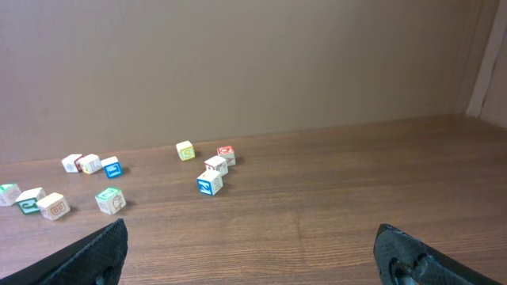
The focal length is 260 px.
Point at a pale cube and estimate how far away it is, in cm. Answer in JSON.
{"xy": [53, 206], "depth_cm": 41.5}
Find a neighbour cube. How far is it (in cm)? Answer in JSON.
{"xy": [210, 183], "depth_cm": 42.8}
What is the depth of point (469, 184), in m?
0.395
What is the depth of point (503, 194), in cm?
36.8
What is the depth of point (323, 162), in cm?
49.6
